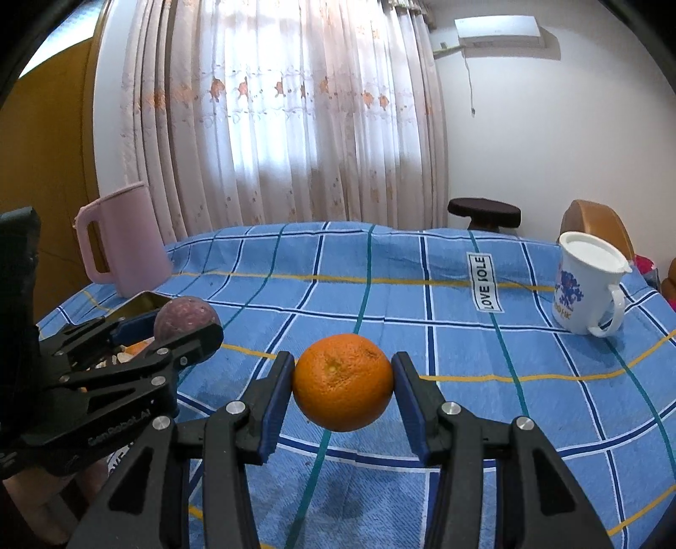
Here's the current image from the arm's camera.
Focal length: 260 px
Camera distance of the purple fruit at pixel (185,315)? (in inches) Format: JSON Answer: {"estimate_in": 5.7}
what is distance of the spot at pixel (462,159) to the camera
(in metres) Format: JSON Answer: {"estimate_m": 2.015}
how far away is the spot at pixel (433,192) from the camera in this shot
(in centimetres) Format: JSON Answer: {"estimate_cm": 210.3}
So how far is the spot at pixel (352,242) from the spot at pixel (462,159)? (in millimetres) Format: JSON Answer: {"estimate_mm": 2298}
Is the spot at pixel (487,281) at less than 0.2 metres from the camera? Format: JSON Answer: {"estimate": false}
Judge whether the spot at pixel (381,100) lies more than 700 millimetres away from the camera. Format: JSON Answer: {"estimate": true}
